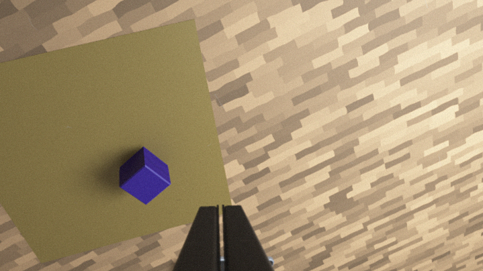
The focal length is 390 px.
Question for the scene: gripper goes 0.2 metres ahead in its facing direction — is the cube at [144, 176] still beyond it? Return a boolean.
True
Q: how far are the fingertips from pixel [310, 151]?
About 39.9 centimetres.
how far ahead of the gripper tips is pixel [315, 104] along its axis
About 32.9 centimetres.
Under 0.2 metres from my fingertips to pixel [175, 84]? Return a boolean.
False
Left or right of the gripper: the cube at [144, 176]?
Left.
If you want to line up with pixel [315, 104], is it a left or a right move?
Right.
